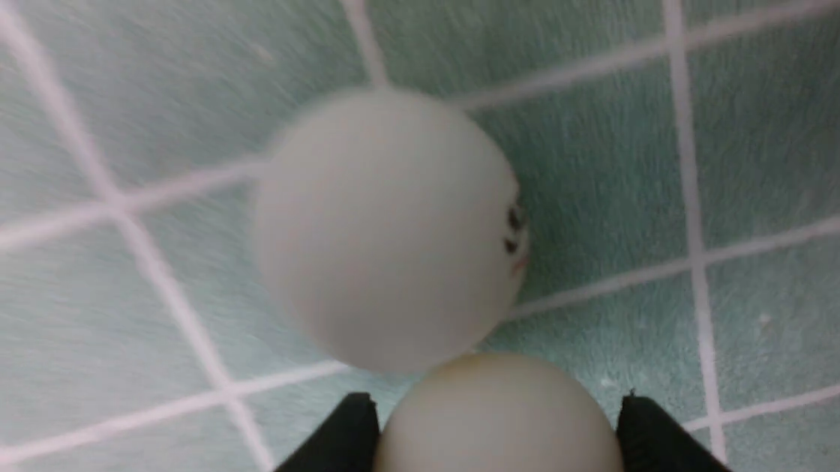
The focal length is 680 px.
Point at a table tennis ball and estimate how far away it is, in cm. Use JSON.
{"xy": [498, 461], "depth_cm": 9.0}
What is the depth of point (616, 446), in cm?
10.5
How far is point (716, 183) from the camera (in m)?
0.124
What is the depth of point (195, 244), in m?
0.118
